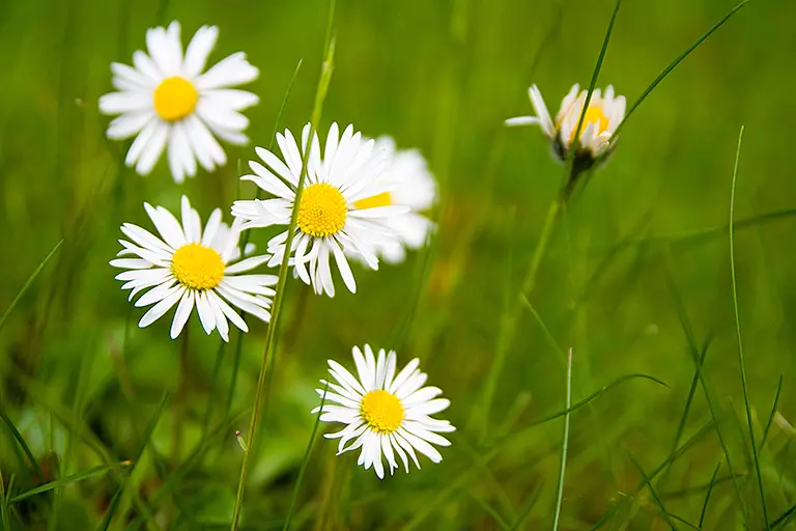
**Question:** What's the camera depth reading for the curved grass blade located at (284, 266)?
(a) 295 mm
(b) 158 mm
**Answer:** (b) 158 mm

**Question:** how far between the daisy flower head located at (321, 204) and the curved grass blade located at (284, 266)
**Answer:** 14 mm

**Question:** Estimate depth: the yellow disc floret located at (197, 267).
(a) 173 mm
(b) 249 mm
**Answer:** (a) 173 mm

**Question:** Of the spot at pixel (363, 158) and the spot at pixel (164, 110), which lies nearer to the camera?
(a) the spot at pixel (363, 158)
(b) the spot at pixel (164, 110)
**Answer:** (a) the spot at pixel (363, 158)

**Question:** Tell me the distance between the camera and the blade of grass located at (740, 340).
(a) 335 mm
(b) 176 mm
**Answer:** (b) 176 mm

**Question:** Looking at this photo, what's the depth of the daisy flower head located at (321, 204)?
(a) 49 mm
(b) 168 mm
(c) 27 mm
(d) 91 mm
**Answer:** (b) 168 mm

